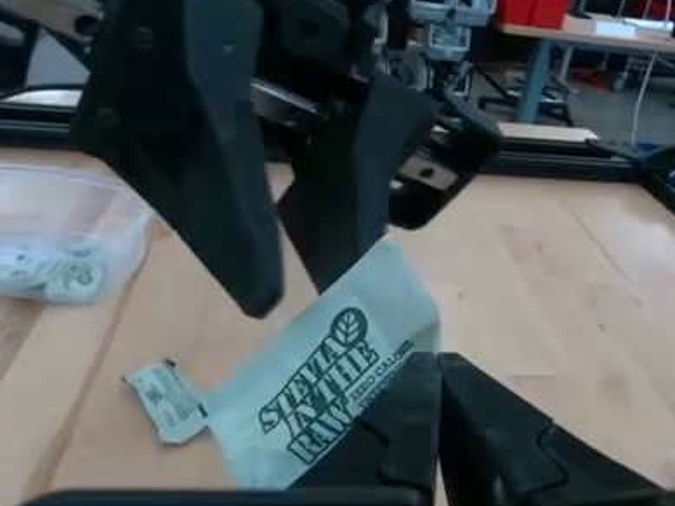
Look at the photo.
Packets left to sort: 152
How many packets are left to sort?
There are 152 packets left to sort.
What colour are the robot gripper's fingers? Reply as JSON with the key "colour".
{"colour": "black"}
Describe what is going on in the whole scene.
Black robot grippers are close to a printed sweetener sachet above a wooden table, with a small piece of packet beside it. A clear plastic container holding more packets sits to the left. The background shows a workspace with another table and some equipment.
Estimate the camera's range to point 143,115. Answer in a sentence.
Seen from the camera, point 143,115 lies at a depth of 14.4 centimetres.
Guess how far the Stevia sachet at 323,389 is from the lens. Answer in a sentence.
Relative to the camera, the Stevia sachet at 323,389 sits at a depth of 11.4 centimetres.
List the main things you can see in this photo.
There are black robot grippers, a Stevia In The Raw sachet, a small torn-off piece of packet, a clear plastic container with packets in it, and a wooden tabletop.
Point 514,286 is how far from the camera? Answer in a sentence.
Judging by eye, point 514,286 is 41.3 centimetres from the camera.
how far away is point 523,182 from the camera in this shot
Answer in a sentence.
The camera is separated from point 523,182 by 58.6 centimetres.
